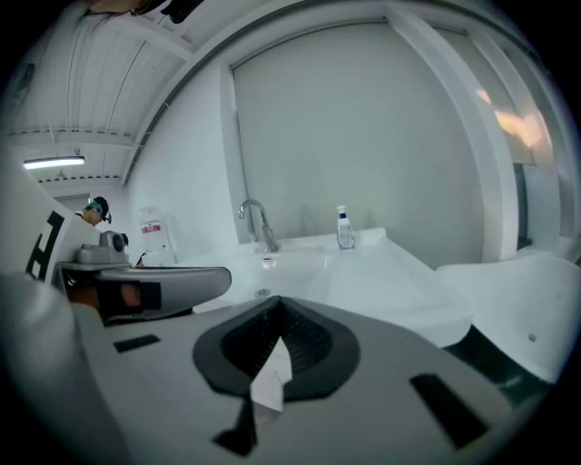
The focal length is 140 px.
- How far is the point at (256,176) from where the picture was taken? A rough figure will do.
- 831 millimeters.
- How far does the camera sit from the point at (352,176)? A rough figure will do.
- 633 millimeters.
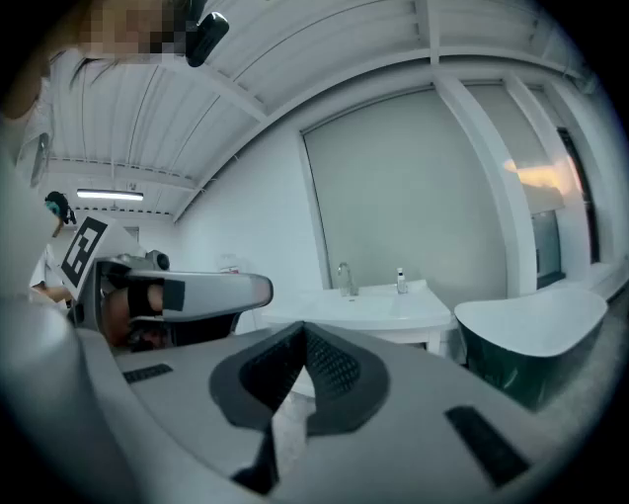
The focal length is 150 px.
- How far is the point at (210,252) from where the picture was taken? A rough figure will do.
- 2035 millimeters.
- How far does the camera sit from the point at (191,239)? A rough figure will do.
- 2456 millimeters.
